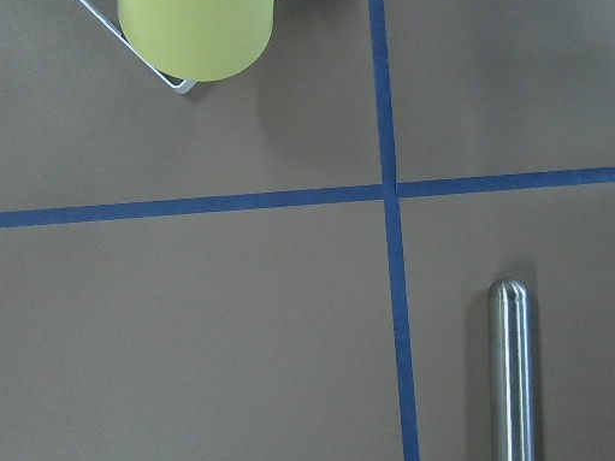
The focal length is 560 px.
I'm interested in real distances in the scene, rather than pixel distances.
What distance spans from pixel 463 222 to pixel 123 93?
0.233m

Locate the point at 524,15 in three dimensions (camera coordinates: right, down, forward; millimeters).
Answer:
(139, -138, 354)

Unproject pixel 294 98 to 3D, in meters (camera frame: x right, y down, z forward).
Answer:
(-0.008, -0.085, 0.358)

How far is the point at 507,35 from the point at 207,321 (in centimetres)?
26.5

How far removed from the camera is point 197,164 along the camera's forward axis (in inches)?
14.16

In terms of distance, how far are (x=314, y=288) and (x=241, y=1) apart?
0.184 meters

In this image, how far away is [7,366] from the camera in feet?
1.186

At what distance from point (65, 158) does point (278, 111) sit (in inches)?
5.48

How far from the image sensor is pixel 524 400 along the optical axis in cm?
33.8

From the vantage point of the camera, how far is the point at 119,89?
362 millimetres

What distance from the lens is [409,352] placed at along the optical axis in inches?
13.89

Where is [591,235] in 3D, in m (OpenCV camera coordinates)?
(0.181, 0.003, 0.350)

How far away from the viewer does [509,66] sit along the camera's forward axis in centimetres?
35.4

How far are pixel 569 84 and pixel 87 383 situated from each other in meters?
0.361

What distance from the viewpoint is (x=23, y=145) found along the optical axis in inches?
14.31

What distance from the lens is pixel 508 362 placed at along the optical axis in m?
0.339

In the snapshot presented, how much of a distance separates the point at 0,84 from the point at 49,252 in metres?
0.112

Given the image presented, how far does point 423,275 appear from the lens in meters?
0.353

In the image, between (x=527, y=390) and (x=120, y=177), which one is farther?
(x=120, y=177)
